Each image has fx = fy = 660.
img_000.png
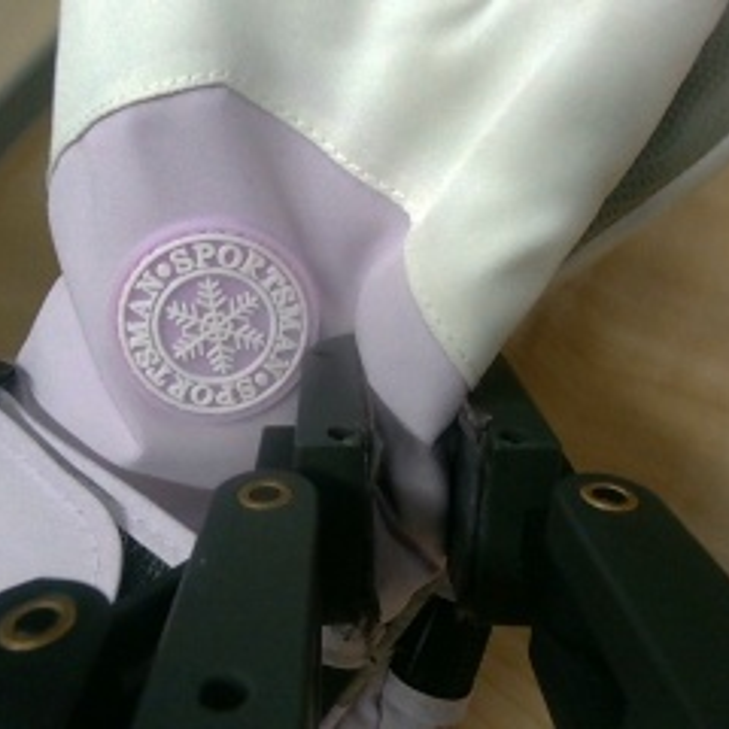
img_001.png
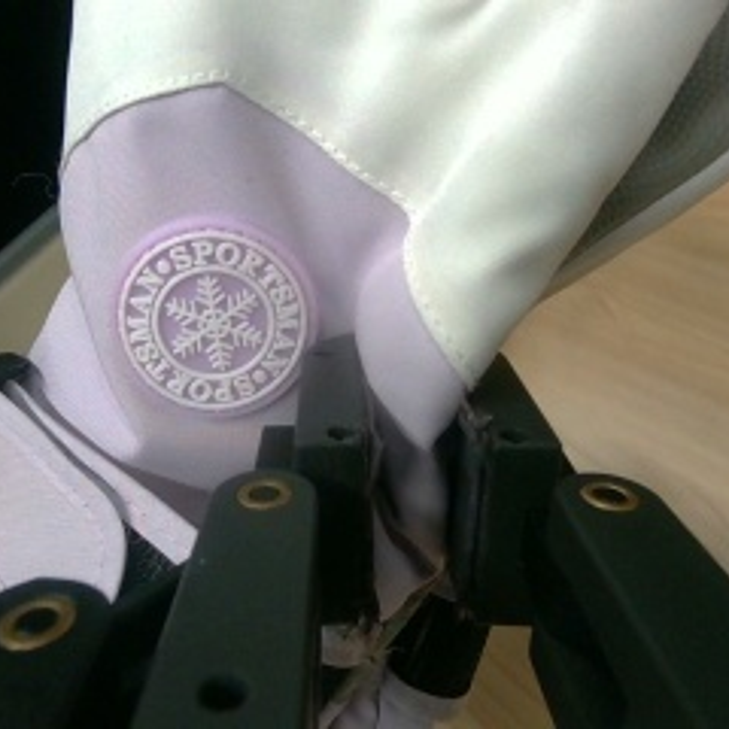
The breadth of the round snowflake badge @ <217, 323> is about 2.6 cm.
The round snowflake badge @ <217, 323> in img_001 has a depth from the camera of 9.2 cm.
